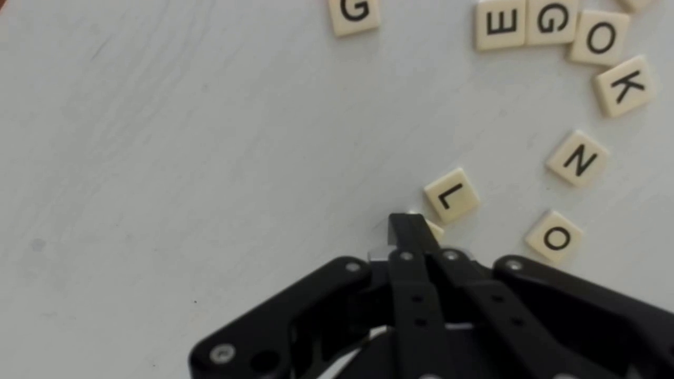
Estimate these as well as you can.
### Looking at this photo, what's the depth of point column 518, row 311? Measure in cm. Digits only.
9.3

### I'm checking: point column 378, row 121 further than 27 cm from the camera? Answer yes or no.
No

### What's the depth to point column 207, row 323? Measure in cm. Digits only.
19.3

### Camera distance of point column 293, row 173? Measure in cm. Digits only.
17.1

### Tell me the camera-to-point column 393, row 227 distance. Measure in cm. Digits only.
15.6

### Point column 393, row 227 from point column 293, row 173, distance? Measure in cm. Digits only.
5.0

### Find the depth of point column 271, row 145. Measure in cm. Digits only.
16.8

